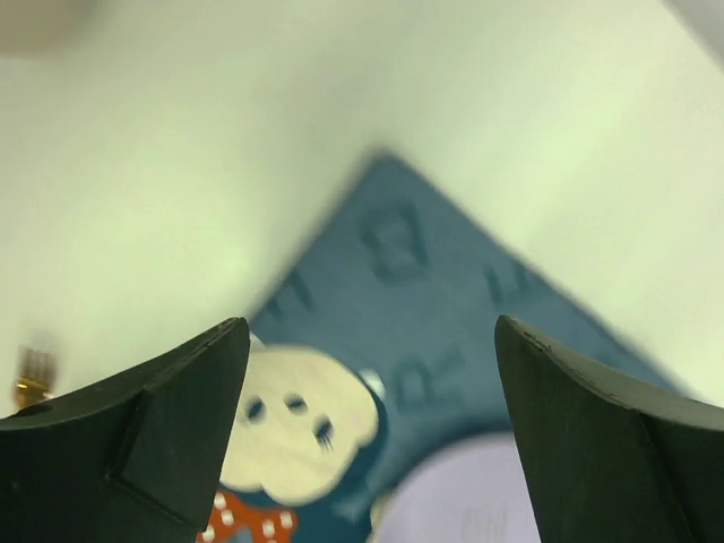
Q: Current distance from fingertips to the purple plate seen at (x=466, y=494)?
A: roughly 0.290 metres
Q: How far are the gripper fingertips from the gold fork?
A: roughly 0.303 metres
